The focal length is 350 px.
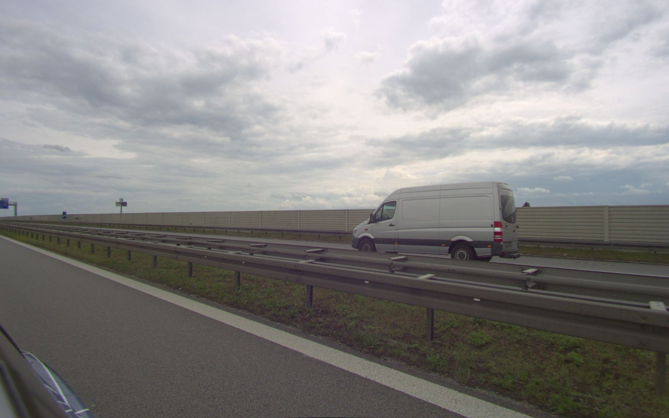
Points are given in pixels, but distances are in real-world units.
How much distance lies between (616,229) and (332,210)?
63.1 feet

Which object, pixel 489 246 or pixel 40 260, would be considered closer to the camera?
pixel 489 246

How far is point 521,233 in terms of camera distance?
9.64m

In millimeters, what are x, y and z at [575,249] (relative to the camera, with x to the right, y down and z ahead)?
(6418, 1059, 9061)

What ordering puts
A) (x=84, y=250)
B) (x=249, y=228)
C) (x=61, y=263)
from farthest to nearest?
(x=249, y=228) > (x=84, y=250) > (x=61, y=263)

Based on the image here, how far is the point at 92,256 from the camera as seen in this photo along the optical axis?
12073mm

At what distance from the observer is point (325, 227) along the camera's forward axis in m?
26.8

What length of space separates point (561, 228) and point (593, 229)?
66 cm

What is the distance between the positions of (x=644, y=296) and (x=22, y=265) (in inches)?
559

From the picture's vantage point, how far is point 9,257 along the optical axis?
1235 cm

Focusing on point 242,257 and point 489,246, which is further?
point 242,257

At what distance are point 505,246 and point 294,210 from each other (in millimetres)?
20696

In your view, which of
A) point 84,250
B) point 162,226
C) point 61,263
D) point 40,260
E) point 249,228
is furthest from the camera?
point 162,226

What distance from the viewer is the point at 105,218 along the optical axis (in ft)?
195

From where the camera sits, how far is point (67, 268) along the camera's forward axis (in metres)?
9.59

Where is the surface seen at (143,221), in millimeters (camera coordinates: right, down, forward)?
(-25969, 1895, 48626)

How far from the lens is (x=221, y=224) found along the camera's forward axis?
36120 mm

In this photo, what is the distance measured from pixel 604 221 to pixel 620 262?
3.37 feet

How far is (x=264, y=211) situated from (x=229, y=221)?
18.9ft

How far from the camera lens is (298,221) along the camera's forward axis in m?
28.7

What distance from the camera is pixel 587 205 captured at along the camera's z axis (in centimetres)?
875

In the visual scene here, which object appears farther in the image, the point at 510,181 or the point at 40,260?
the point at 40,260

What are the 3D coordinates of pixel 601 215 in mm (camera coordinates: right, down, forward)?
(6687, 184, 8540)
